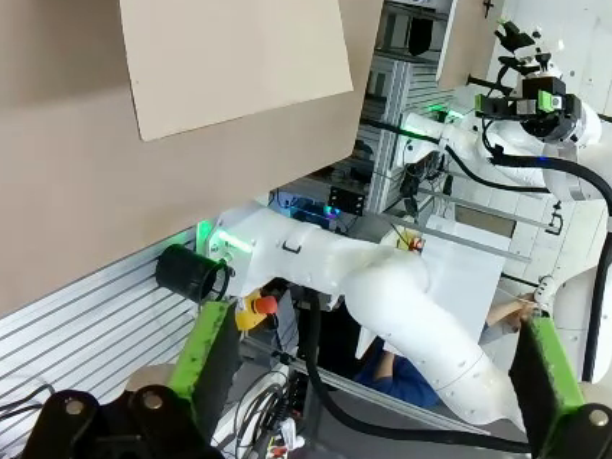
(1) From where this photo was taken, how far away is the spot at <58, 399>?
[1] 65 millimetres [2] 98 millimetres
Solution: 2
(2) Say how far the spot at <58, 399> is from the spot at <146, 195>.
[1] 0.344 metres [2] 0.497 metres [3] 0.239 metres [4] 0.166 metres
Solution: 2
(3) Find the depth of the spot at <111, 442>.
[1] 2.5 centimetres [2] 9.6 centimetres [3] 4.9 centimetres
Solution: 2
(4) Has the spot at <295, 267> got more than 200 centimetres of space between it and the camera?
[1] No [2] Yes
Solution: 1
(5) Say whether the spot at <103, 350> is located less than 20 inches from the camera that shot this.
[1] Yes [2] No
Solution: 2
